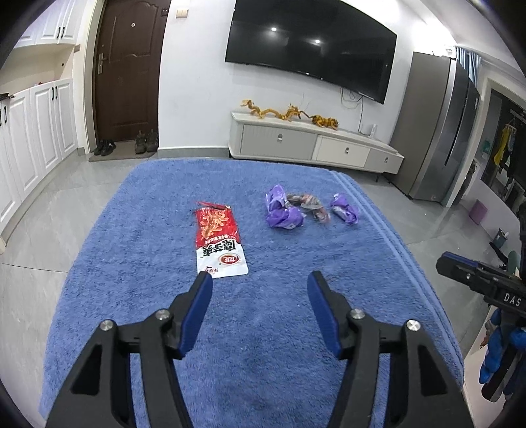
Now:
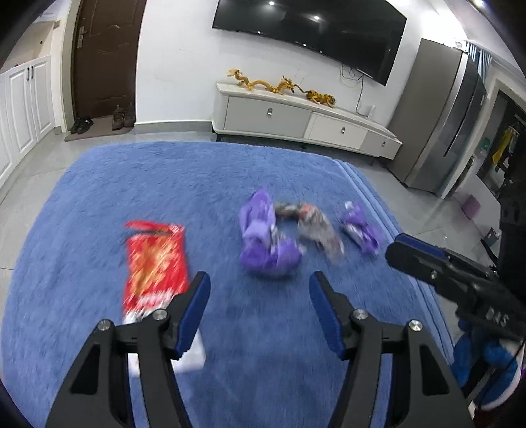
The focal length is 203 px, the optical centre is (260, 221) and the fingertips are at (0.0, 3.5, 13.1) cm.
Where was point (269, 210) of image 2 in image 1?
[283, 197]
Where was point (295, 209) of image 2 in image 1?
[299, 197]
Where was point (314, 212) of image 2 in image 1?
[311, 198]
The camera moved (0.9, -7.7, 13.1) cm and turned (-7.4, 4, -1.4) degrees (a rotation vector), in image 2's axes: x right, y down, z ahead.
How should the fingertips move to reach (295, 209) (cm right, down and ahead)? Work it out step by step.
In image 1: (299, 197)
Lens distortion: small
Without the rotation = (299, 197) rotated by (7.4, -4, 1.4) degrees = (286, 171)
Shift in y = 171 − 209 = -38 px
Pixels from centre = 171 − 221 = -50 px
Depth = (focal length × move down − pixels from centre × move ahead) / shift = (203 × (-7.7) − (-50) × 13.1) / (-38) = (-1563.1 − (-655)) / (-38) = -908.1 / (-38) = 23.9 cm
Right of the camera = (x − centre x) × depth / focal length = (295 − 260) × 23.9 / 203 = 4.1 cm
Down from the camera = (y − centre y) × depth / focal length = (209 − 221) × 23.9 / 203 = -1.4 cm
Offset = (right, down, depth) − fingertips = (4.1, -1.4, 23.9) − (0.0, 3.5, 13.1) = (4.1, -4.9, 10.8) cm
Between the fingers? no
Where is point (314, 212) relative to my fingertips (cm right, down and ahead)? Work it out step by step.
In image 1: (311, 198)
Lens distortion: small
Without the rotation = (311, 198) rotated by (7.4, -4, 1.4) degrees = (298, 173)
Shift in y = 173 − 212 = -39 px
Pixels from centre = 173 − 221 = -48 px
Depth = (focal length × move down − pixels from centre × move ahead) / shift = (203 × (-7.7) − (-48) × 13.1) / (-39) = (-1563.1 − (-628.8)) / (-39) = -934.3 / (-39) = 24.0 cm
Right of the camera ≈ 6.6 cm
Down from the camera ≈ -1.1 cm
Offset = (right, down, depth) − fingertips = (6.6, -1.1, 24.0) − (0.0, 3.5, 13.1) = (6.6, -4.6, 10.9) cm
Between the fingers? no
